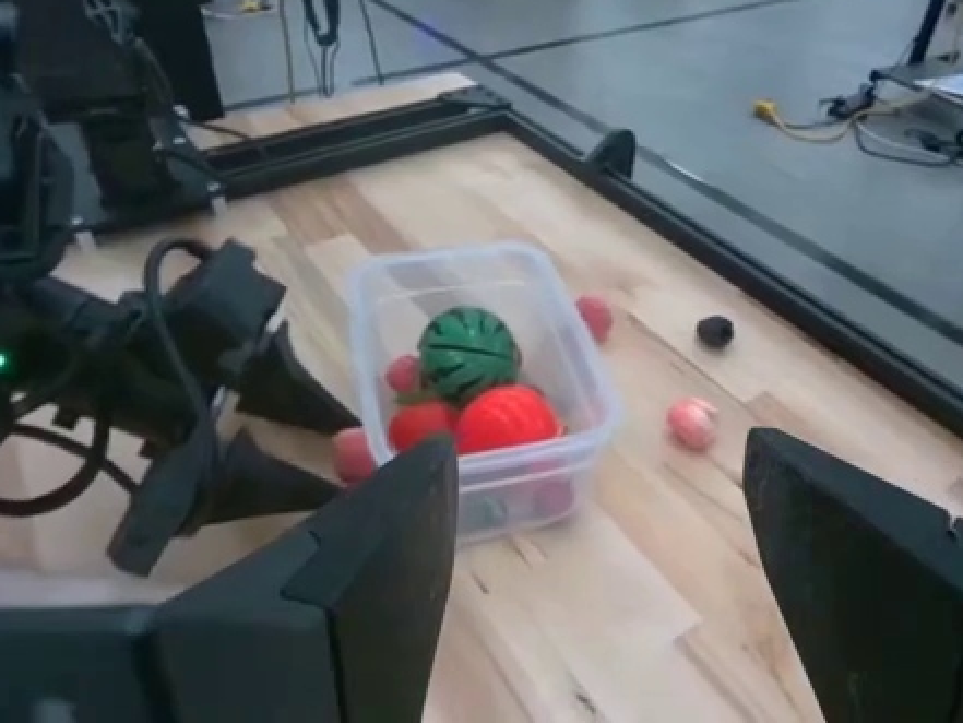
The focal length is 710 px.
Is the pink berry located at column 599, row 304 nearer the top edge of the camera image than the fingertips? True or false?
True.
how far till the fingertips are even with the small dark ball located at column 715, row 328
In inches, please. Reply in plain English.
To be level with the small dark ball located at column 715, row 328, the gripper must still advance 15.0 in.
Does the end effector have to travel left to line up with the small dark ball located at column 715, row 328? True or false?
False.
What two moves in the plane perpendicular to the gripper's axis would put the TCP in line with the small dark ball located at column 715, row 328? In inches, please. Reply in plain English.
In the gripper's own frame, pointing the fingers straight at the small dark ball located at column 715, row 328 calls for a shift of 4.6 in to the right and 4.7 in down.
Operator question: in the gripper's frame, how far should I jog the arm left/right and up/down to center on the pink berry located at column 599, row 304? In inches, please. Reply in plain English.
To center the pink berry located at column 599, row 304 on the tool axis, the gripper moves 1.4 in to the right and 4.1 in down.
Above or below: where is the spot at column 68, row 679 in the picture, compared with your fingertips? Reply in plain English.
The spot at column 68, row 679 appears below the fingertips in the picture.
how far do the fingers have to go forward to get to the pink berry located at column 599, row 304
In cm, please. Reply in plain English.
The forward distance from the fingertips along the approach axis to the pink berry located at column 599, row 304 is 38.5 cm.
